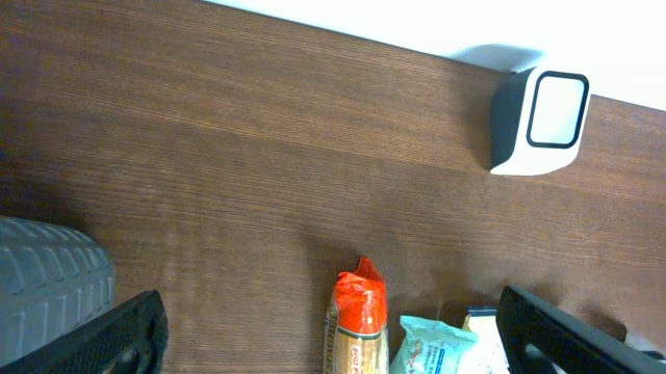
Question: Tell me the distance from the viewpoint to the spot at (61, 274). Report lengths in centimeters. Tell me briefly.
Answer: 23.4 cm from the camera.

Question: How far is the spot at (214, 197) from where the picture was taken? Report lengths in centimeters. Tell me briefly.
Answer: Looks like 37.2 cm.

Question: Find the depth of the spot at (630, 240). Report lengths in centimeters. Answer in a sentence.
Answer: I'd estimate 49.1 cm.

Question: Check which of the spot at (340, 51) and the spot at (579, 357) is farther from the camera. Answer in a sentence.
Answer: I think the spot at (340, 51).

